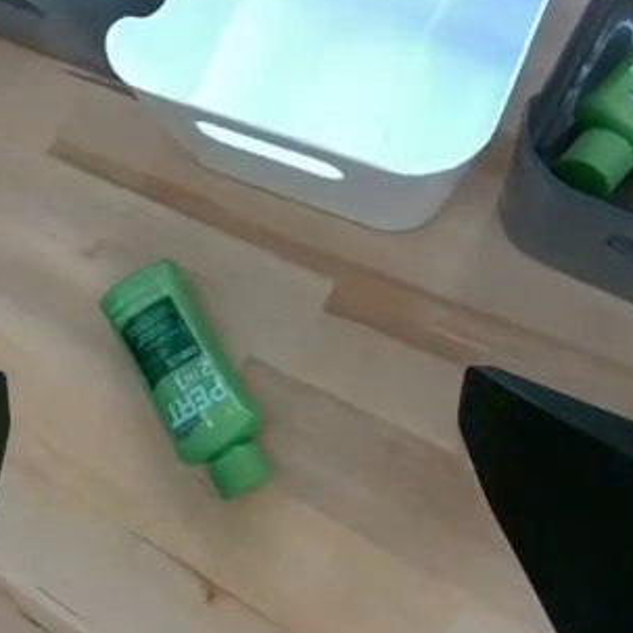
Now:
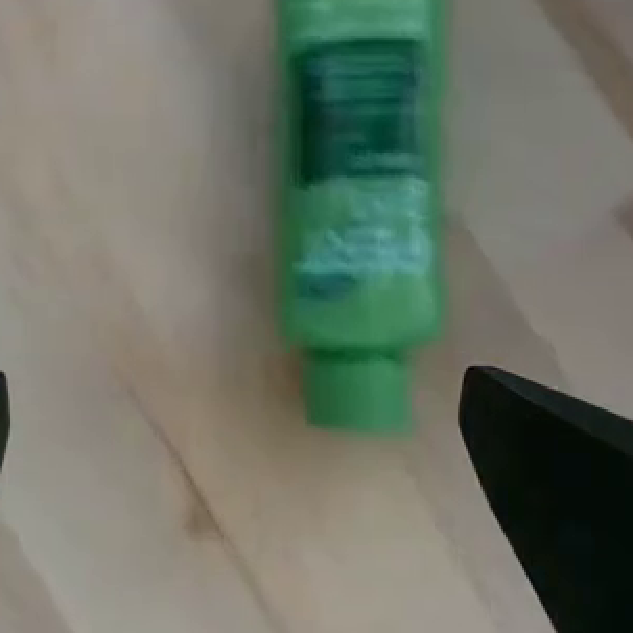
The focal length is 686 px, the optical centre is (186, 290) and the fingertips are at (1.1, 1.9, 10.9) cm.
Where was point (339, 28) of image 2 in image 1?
[133, 308]
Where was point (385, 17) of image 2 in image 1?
[150, 294]
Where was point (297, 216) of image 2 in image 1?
[159, 402]
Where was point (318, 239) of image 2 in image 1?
[174, 408]
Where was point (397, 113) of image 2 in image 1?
[179, 331]
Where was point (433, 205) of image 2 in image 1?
[218, 362]
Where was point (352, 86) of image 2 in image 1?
[151, 332]
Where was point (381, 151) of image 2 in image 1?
[179, 352]
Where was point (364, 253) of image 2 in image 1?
[196, 403]
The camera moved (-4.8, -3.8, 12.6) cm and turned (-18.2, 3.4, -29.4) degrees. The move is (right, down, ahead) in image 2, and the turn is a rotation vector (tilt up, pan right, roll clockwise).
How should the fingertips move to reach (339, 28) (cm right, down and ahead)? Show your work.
In image 1: (133, 308)
Lens distortion: small
With the camera's turn undone = (133, 308) rotated by (18.2, -3.4, 29.4) degrees = (145, 52)
Parallax in x = 145 − 339 = -194 px
Pixels from centre = 145 − 186 = -41 px
Depth = (focal length × move right − pixels from centre × move ahead) / parallax = (686 × (-4.8) − (-41) × 12.6) / (-194) = (-3292.8 − (-516.6)) / (-194) = -2776.2 / (-194) = 14.3 cm
Right of the camera = (x − centre x) × depth / focal length = (339 − 186) × 14.3 / 686 = 3.2 cm
Down from the camera = (y − centre y) × depth / focal length = (28 − 290) × 14.3 / 686 = -5.5 cm
Offset = (right, down, depth) − fingertips = (3.2, -5.5, 14.3) − (1.1, 1.9, 10.9) = (2.1, -7.4, 3.4) cm
Is that point where the fingertips would close? no
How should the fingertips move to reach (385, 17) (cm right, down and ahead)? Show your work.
In image 1: (150, 294)
Lens distortion: small
With the camera's turn undone = (150, 294) rotated by (18.2, -3.4, 29.4) degrees = (168, 48)
Parallax in x = 168 − 385 = -217 px
Pixels from centre = 168 − 186 = -18 px
Depth = (focal length × move right − pixels from centre × move ahead) / parallax = (686 × (-4.8) − (-18) × 12.6) / (-217) = (-3292.8 − (-226.8)) / (-217) = -3066 / (-217) = 14.1 cm
Right of the camera = (x − centre x) × depth / focal length = (385 − 186) × 14.1 / 686 = 4.1 cm
Down from the camera = (y − centre y) × depth / focal length = (17 − 290) × 14.1 / 686 = -5.6 cm
Offset = (right, down, depth) − fingertips = (4.1, -5.6, 14.1) − (1.1, 1.9, 10.9) = (3.0, -7.5, 3.2) cm
Is that point where the fingertips would close? no
